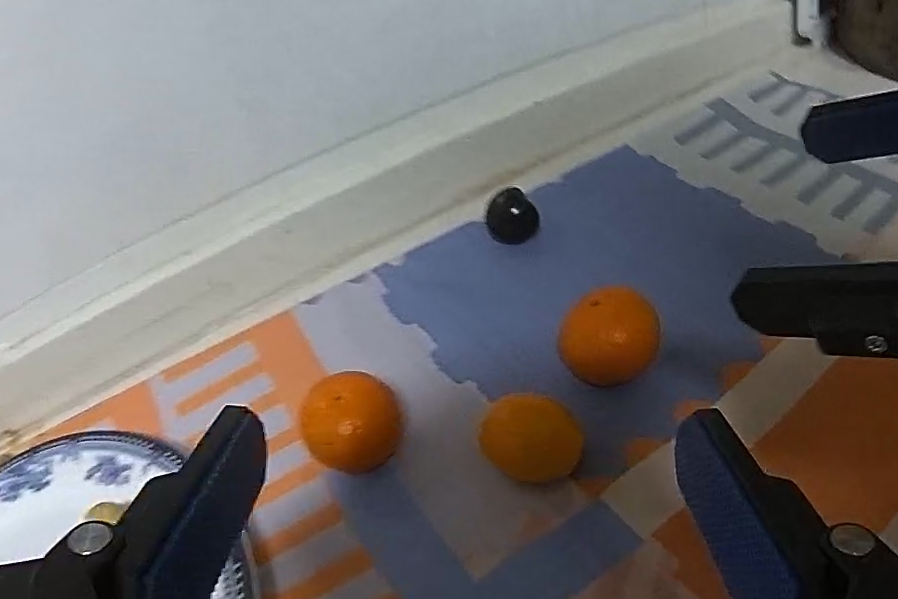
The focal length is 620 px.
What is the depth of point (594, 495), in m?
0.203
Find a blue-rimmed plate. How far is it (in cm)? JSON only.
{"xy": [18, 513], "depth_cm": 21.8}
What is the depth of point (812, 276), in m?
0.114
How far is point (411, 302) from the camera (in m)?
0.310
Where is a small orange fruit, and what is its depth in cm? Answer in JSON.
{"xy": [607, 341], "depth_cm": 22.9}
